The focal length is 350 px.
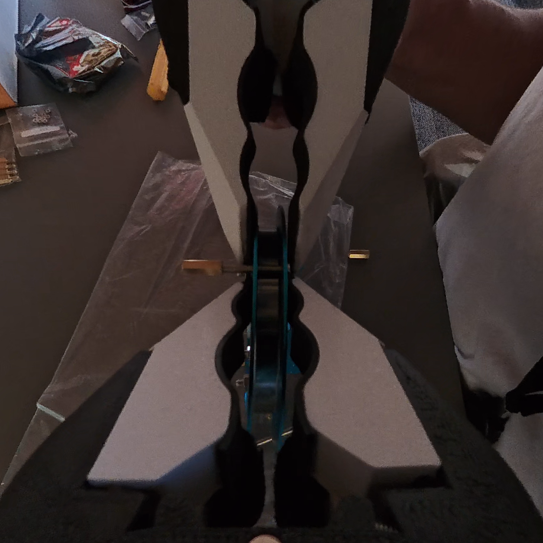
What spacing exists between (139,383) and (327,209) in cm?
9.6

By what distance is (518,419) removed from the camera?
0.591 ft

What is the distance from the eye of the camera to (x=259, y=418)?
0.690ft

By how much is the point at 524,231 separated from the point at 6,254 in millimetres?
339

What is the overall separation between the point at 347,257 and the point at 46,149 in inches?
10.55

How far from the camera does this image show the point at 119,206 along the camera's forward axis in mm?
288

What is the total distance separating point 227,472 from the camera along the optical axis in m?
0.068

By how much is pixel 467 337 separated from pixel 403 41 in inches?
7.86

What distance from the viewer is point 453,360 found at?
23.3 centimetres

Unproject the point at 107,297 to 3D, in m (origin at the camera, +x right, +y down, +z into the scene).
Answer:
(-0.117, 0.021, 0.249)

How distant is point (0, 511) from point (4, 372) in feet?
0.696

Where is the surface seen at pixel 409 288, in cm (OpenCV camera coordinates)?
(10.3, 1.5, 25.9)

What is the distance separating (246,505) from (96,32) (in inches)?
16.64

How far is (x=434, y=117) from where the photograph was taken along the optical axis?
1462 mm

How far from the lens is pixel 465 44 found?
0.257 m

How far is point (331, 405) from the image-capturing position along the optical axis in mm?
75

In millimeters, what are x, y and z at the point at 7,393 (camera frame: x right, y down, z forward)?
(-168, 80, 215)

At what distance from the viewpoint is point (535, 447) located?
0.544 ft
